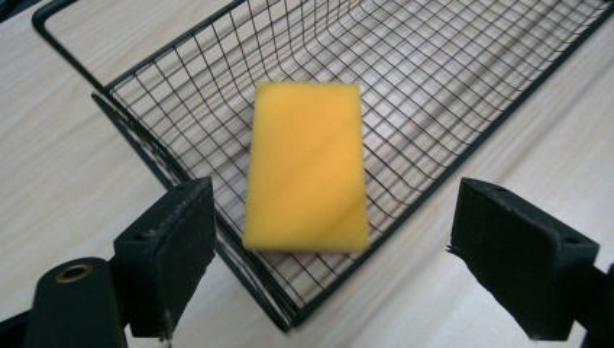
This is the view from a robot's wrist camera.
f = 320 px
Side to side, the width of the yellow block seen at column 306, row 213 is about 6.7 centimeters.
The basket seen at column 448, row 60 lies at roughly 24.7 centimeters from the camera.
